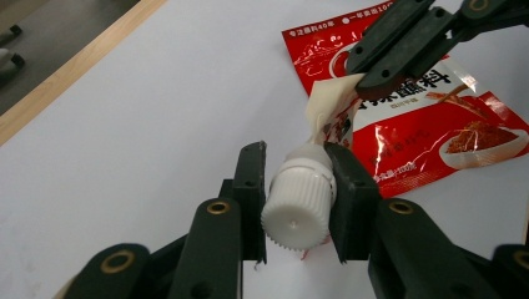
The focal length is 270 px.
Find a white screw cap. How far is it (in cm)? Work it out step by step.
Location: (296, 211)
Endpoints: (270, 189), (333, 202)
Apparent size = √((333 - 270)² + (202 - 189)²) = 64 px
Real size ≈ 1.9 cm
Distance = focal length · real size / apparent size = 270 · 1.9 / 64 = 8.0 cm
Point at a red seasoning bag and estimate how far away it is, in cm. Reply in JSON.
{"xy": [439, 128], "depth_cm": 23.0}
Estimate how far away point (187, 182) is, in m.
0.258
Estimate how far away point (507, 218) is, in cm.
20.2
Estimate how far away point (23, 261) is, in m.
0.242
